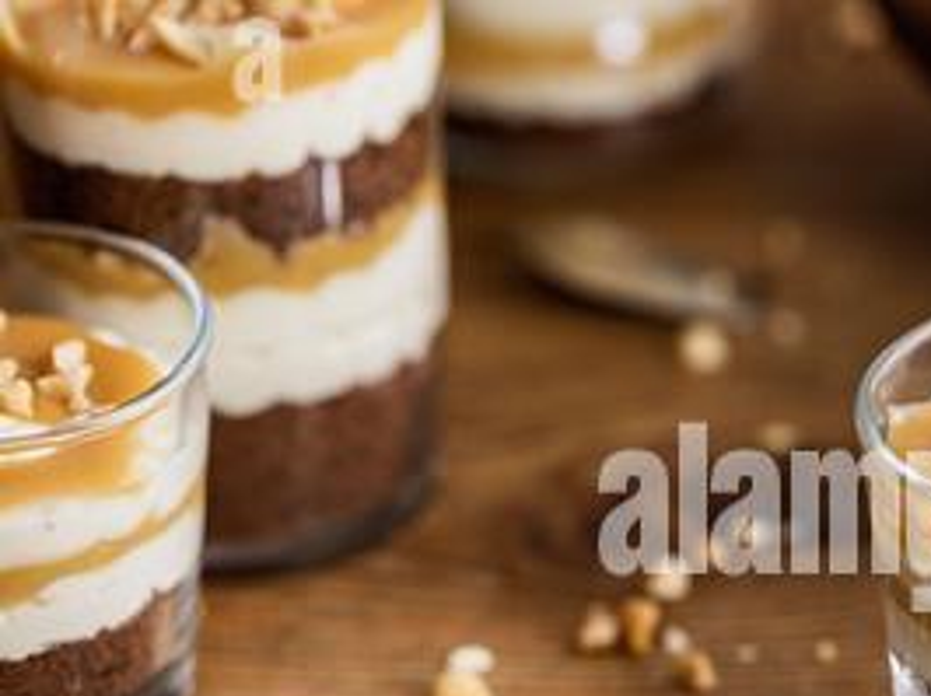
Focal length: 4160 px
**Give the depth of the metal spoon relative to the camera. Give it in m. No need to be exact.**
0.79m

